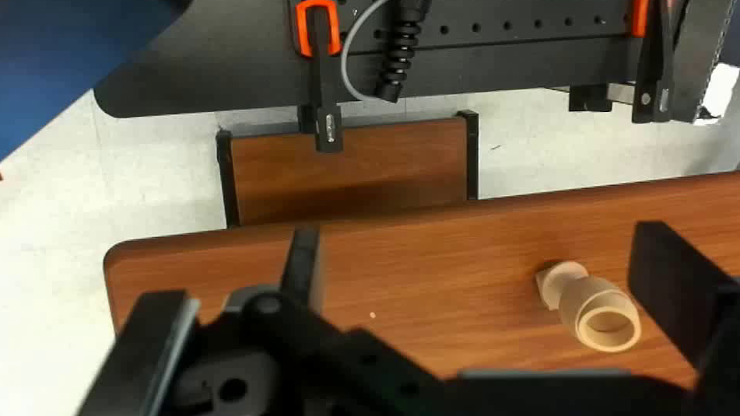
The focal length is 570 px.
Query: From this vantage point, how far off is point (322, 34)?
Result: 398 mm
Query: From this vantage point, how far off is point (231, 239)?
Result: 431 mm
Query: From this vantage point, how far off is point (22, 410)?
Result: 1276 mm
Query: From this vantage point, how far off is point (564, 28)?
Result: 451 mm
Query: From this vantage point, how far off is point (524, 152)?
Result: 1342 mm
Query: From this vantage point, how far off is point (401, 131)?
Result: 1172 mm
